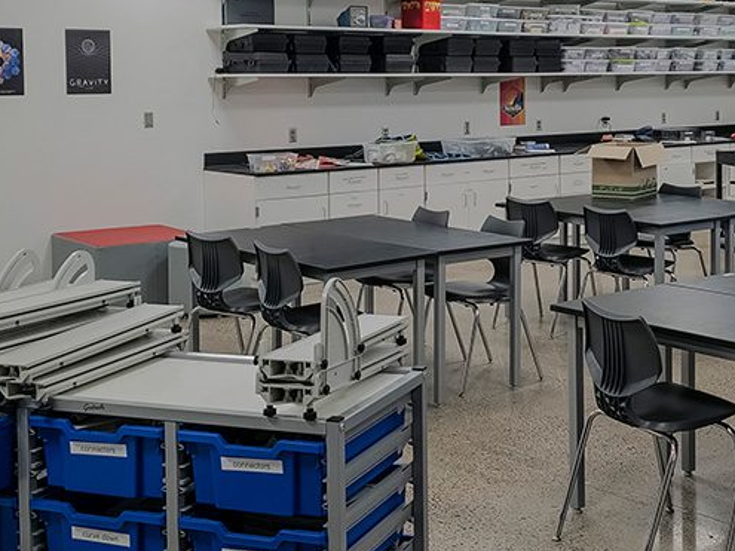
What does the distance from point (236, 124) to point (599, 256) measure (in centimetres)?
364

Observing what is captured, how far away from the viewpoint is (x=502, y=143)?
11583mm

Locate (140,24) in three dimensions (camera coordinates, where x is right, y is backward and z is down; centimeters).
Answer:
(-157, -965, -175)

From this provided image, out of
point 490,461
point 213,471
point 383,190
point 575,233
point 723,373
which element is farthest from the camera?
point 383,190

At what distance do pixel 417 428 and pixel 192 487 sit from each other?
534mm

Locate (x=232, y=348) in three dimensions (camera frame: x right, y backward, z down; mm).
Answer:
(-756, -7817, 412)

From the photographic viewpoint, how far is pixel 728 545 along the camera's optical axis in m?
3.99

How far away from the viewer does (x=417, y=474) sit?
123 inches

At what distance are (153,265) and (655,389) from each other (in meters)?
4.94

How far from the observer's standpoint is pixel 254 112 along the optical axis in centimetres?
1035

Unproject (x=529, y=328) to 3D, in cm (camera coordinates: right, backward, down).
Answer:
(97, -812, 32)

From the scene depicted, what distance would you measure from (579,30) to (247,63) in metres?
3.41

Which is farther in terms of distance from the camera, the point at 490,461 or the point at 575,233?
the point at 575,233

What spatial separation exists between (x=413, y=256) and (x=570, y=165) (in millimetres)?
5678

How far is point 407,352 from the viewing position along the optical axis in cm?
323

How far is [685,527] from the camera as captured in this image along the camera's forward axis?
15.0 feet

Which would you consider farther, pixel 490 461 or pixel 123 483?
pixel 490 461

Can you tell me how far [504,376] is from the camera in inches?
274

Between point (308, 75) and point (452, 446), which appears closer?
point (452, 446)

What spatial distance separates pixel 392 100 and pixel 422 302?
16.1 feet

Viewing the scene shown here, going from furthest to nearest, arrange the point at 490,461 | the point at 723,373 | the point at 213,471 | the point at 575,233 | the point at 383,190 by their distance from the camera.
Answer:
the point at 383,190 → the point at 575,233 → the point at 723,373 → the point at 490,461 → the point at 213,471

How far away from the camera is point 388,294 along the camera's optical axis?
9393mm

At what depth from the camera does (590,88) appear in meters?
12.7
